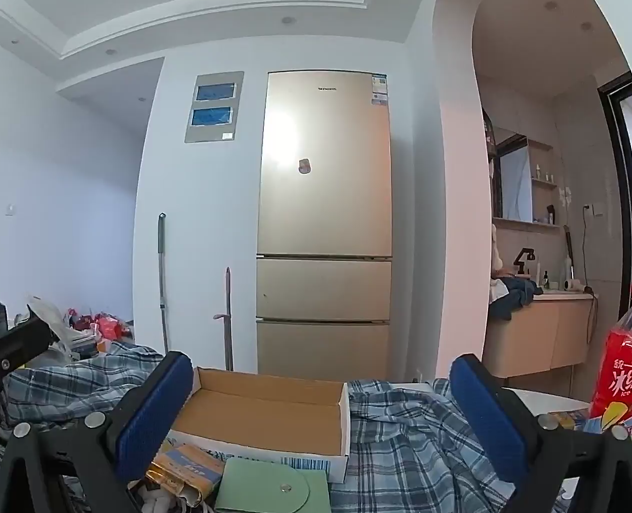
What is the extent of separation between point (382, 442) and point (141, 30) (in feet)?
8.178

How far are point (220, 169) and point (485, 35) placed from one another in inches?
71.87

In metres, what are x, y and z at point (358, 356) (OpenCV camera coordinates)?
(0.167, 0.391, 1.157)

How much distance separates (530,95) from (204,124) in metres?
2.347

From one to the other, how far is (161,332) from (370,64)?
2168 millimetres

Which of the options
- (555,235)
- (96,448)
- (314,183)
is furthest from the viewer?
(555,235)

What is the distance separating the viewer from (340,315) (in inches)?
45.84

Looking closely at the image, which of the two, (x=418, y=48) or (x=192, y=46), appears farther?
(x=192, y=46)

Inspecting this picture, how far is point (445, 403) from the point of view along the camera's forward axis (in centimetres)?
34.2

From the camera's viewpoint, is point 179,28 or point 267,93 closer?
point 267,93

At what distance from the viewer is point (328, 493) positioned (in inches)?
8.37

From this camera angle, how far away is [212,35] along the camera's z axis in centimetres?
164.7

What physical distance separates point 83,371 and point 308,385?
0.356 meters

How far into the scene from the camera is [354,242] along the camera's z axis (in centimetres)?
116.8

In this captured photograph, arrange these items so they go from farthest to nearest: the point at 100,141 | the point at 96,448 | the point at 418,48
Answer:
the point at 100,141 → the point at 418,48 → the point at 96,448

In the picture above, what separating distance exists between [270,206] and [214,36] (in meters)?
1.542

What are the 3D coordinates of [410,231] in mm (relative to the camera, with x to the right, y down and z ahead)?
(538, -143, 1697)

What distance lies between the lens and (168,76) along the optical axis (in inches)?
67.26

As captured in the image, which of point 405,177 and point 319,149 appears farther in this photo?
point 405,177

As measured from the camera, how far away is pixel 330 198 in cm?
117.1

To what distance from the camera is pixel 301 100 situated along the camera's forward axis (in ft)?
3.858

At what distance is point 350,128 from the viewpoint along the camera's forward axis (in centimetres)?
117.3

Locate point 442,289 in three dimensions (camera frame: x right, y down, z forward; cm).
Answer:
(55.3, 14.3, 126.2)
